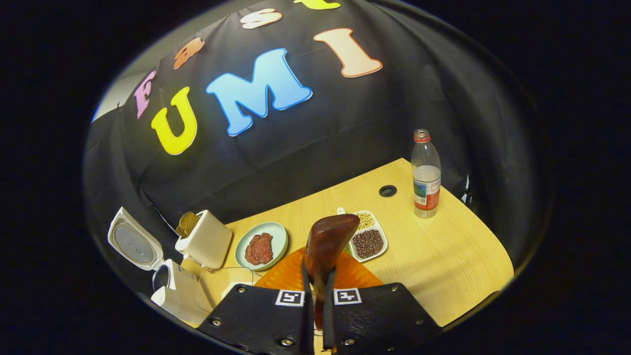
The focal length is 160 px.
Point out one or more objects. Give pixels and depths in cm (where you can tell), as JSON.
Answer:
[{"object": "white square chopstick holder", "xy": [204, 241], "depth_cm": 39.0}, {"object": "dark brown wooden spoon", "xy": [328, 244], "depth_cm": 8.4}, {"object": "white rice cooker", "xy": [170, 291]}, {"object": "light wooden table", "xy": [443, 256]}]

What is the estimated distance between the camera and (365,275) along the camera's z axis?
0.09 m

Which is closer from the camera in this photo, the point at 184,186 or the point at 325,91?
the point at 325,91

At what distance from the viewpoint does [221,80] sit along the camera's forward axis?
393mm

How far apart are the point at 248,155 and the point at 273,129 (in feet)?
0.46

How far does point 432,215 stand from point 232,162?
0.65m

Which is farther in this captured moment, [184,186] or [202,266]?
[184,186]

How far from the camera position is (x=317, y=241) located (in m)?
0.08

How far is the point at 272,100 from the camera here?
0.44m

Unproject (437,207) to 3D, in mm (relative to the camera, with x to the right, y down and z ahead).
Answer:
(261, 65, 263)

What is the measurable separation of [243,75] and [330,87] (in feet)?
1.02

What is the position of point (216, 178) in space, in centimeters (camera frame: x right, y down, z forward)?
(-41.4, -0.8, 56.7)

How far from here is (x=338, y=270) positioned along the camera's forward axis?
0.317 feet

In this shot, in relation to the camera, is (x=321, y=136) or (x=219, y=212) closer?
(x=321, y=136)

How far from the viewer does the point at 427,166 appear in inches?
8.74

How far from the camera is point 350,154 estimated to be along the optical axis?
53.1cm

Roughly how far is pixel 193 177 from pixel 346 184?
2.128 feet

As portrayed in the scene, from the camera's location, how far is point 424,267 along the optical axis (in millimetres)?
191
